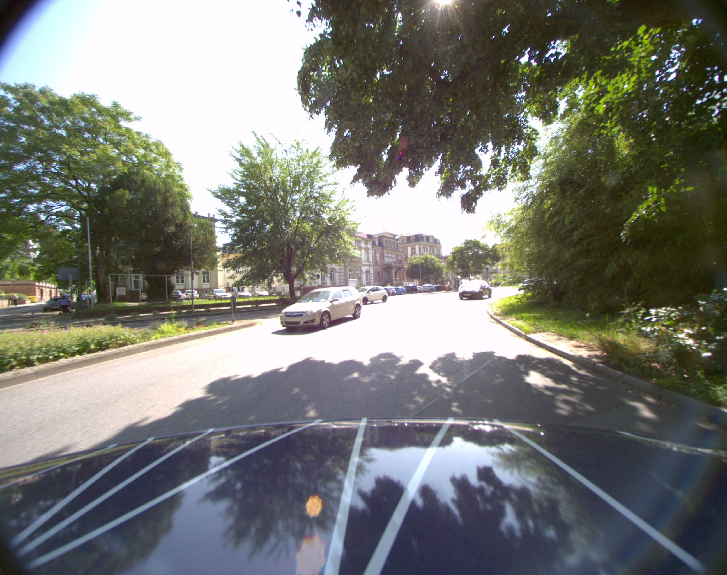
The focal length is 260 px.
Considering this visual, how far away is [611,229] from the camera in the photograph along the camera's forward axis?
322 inches

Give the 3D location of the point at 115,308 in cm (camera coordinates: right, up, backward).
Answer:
(-2223, -159, -2281)

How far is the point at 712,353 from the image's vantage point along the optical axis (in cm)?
307

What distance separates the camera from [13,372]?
4.87 metres

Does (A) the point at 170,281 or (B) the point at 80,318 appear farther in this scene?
(A) the point at 170,281

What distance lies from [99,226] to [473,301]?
31.1 metres

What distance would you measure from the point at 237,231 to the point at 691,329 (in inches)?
1054

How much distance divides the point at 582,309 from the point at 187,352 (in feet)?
41.4

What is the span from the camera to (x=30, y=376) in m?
4.97

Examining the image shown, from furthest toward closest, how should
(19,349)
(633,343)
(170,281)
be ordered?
(170,281) > (19,349) > (633,343)

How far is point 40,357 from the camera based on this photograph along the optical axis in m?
5.22

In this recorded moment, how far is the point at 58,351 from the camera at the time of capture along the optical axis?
5.54m

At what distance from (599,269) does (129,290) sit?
50.4 meters

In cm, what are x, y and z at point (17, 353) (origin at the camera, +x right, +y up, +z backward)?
(-670, -122, -492)

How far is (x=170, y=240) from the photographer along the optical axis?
22937mm

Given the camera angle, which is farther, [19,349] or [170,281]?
[170,281]

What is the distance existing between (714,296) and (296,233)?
2316cm

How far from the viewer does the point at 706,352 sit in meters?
3.17

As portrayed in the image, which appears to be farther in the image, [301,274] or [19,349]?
[301,274]

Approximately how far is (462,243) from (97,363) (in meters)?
54.4

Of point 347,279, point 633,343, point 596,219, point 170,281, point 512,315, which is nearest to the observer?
point 633,343

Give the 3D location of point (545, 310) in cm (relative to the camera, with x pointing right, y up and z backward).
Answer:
(733, -82, -1036)

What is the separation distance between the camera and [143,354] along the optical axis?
22.0 feet
